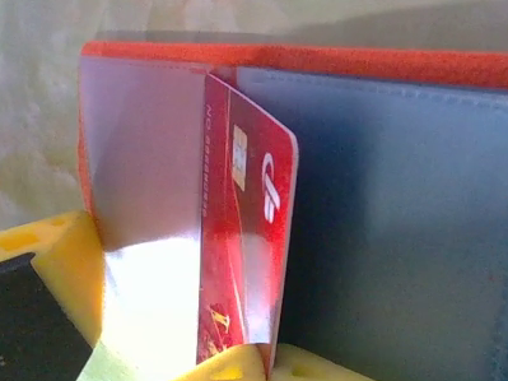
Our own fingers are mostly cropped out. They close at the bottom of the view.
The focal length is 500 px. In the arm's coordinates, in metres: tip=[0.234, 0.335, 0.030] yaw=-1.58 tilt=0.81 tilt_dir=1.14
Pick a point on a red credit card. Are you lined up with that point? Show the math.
Red credit card: pixel (248, 240)
Spot straight below the gripper: (299, 352)
Error right in the image ≈ -0.009 m
Error up in the image ≈ 0.023 m
Image right, in the arm's axes = (cos(yaw), sin(yaw)) = (cos(-1.58), sin(-1.58)) = (-0.009, -1.000)
Image up, in the arm's axes = (-sin(yaw), cos(yaw)) = (1.000, -0.009)
Move = error right × image right + error up × image up = -0.009 × (-0.009, -1.000) + 0.023 × (1.000, -0.009) = (0.023, 0.009) m
New position = tip + move = (0.234, 0.335) + (0.023, 0.009) = (0.257, 0.344) m
Distance to move = √(0.023² + 0.009²) = 0.025 m
Lined up (within 0.02 m)? 0.025 ≥ 0.02, so no
